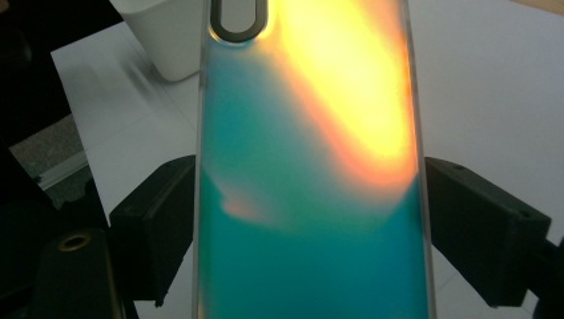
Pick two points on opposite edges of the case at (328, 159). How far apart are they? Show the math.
Physical size ≈ 6.7 cm
Edges: (196, 159), (423, 159)
Apparent size = 423 - 196 = 227 px
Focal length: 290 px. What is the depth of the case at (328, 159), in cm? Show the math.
Depth = focal length × physical size / apparent size = 290 × 6.7 / 227 = 8.6 cm
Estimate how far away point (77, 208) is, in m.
0.368
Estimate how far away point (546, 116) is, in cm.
24.7
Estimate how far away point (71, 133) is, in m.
1.596
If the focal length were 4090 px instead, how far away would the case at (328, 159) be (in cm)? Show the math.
Depth = focal length × physical size / apparent size = 4090 × 6.7 / 227 = 120.7 cm
